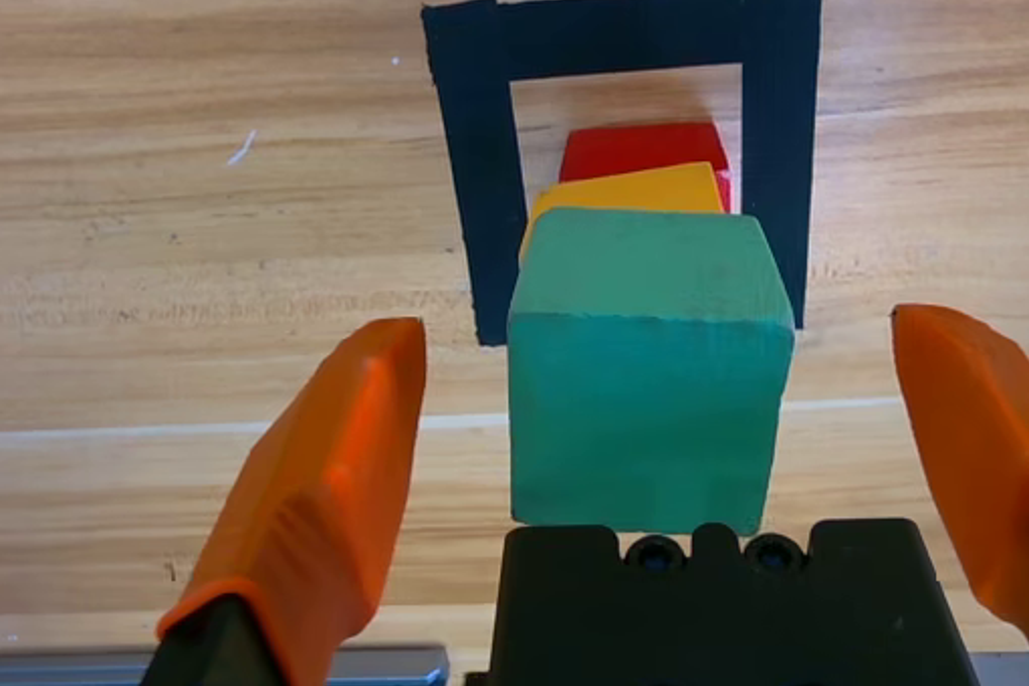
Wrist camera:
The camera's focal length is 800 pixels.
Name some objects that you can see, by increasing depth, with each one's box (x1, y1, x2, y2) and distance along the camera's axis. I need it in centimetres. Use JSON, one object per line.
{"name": "green block", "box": [508, 208, 795, 535], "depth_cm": 11.2}
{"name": "yellow block", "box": [521, 161, 722, 260], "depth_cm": 17.8}
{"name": "red block", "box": [559, 121, 730, 212], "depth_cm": 20.7}

